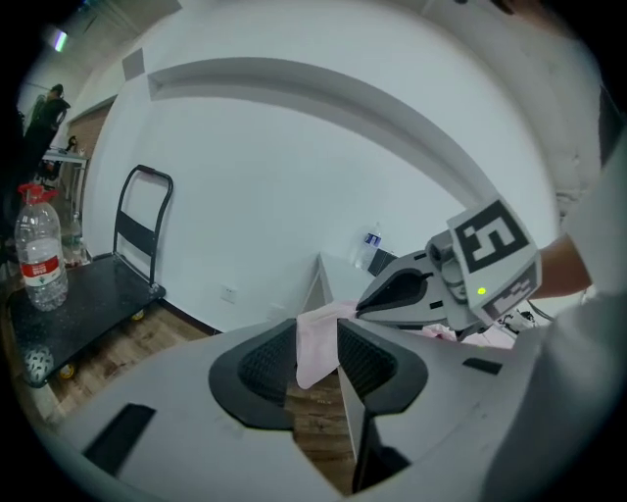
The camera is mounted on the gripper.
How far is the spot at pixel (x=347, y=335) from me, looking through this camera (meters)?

~0.096 metres

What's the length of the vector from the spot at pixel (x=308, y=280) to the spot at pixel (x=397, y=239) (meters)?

~0.471 metres

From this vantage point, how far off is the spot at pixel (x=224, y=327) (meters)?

~0.716 metres

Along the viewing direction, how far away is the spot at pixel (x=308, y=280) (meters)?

~0.679 metres

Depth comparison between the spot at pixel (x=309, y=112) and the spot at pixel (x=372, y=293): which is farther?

the spot at pixel (x=309, y=112)

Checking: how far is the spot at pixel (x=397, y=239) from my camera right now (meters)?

~0.661 metres

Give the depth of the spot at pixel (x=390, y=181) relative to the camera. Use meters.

~0.605 metres

